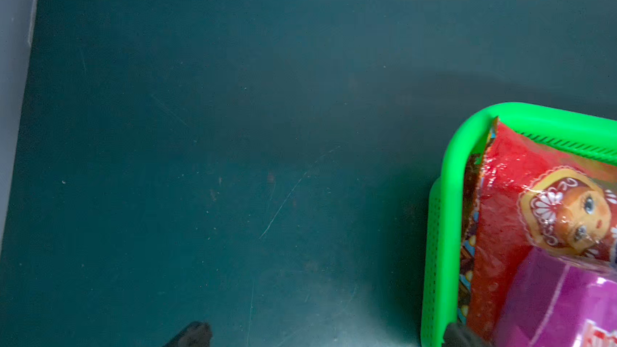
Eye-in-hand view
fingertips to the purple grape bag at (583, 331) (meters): 0.14
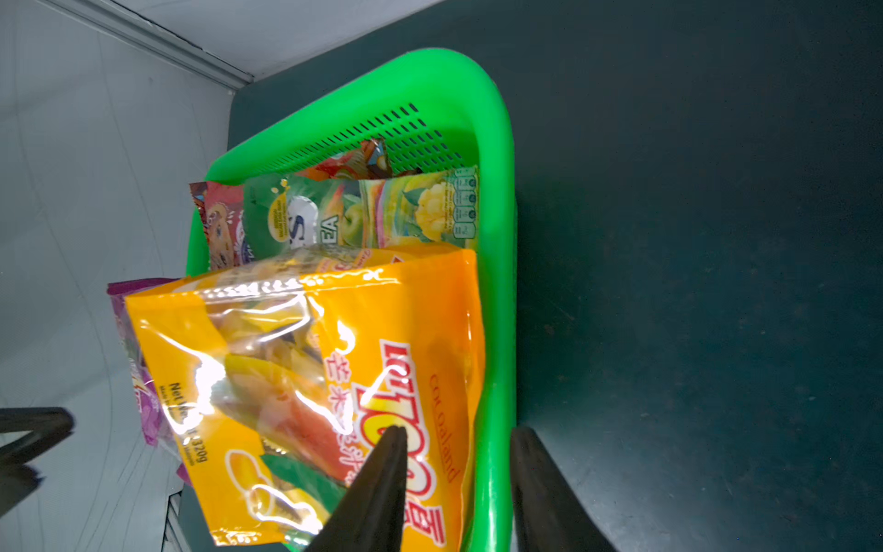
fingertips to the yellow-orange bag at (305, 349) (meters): 0.07
